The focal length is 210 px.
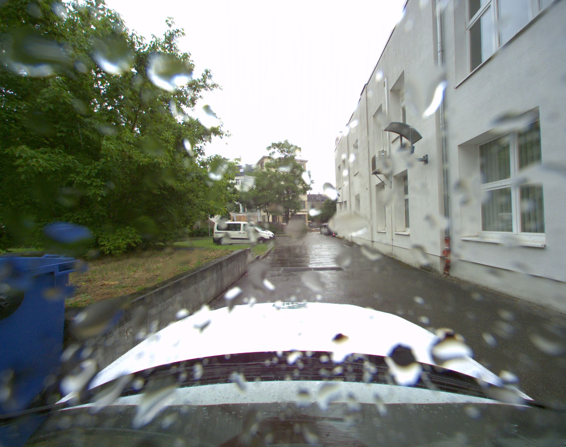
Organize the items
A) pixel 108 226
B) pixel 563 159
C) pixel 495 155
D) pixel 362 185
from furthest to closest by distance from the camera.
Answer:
pixel 362 185
pixel 108 226
pixel 495 155
pixel 563 159

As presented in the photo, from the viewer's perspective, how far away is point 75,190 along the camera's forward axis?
4907 millimetres

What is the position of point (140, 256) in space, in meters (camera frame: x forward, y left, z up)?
(5.74, 3.97, -0.92)

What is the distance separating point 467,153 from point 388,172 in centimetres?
370

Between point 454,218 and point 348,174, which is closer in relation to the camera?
point 454,218

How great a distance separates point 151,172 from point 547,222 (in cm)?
838

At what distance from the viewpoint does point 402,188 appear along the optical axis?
858cm

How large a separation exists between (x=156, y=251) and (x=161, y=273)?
3.91 meters

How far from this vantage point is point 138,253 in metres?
6.50

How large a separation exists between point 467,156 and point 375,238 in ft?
19.9

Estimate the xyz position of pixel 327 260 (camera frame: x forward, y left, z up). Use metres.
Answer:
(8.99, -1.71, -1.59)

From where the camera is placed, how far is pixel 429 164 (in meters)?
6.19

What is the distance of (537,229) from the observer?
3.61 metres

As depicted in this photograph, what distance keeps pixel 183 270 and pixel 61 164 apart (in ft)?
10.1

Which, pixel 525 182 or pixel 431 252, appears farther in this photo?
pixel 431 252

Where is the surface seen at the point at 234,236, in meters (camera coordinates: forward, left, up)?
(16.14, 4.01, -1.10)

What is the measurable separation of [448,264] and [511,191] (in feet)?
7.24

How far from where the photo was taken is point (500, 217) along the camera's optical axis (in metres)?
4.94

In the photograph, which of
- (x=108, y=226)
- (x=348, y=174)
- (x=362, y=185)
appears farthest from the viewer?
(x=348, y=174)

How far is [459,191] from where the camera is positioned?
530 cm

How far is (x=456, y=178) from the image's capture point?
210 inches

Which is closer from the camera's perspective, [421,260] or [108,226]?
[108,226]

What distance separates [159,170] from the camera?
5.57 metres
